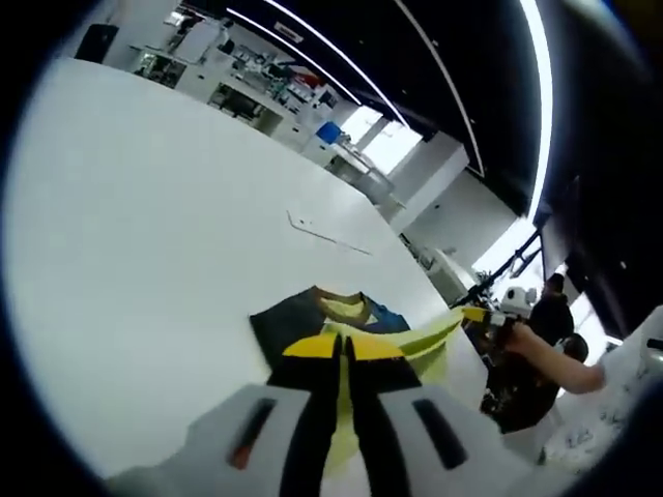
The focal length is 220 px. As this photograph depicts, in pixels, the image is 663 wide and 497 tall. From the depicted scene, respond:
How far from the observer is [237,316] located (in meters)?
0.21

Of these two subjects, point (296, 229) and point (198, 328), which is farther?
point (296, 229)

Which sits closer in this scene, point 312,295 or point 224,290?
point 224,290

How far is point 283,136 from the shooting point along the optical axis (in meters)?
2.09

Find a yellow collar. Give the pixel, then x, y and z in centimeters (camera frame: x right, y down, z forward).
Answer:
[343, 307], at (0.3, 10.6, 35.1)

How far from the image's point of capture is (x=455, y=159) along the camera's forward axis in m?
4.08

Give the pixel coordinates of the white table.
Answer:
(136,207)

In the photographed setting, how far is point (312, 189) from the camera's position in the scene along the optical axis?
0.70 m

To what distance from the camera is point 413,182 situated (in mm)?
4418

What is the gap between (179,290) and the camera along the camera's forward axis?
0.17m

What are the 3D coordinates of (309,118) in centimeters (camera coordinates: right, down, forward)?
(-36.6, -141.1, 218.4)

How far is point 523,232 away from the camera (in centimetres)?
371.5

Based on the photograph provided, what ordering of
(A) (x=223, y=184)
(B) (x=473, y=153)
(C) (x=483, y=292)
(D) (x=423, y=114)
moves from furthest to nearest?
(D) (x=423, y=114), (B) (x=473, y=153), (C) (x=483, y=292), (A) (x=223, y=184)

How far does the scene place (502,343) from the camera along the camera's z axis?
14.32 inches

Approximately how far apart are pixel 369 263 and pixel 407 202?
4175mm

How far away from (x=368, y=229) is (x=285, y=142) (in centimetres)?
182.6

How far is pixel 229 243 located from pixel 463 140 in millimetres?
5151

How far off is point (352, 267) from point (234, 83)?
240.6 cm

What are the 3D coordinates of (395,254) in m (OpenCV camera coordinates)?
(0.210, 0.045, 0.838)
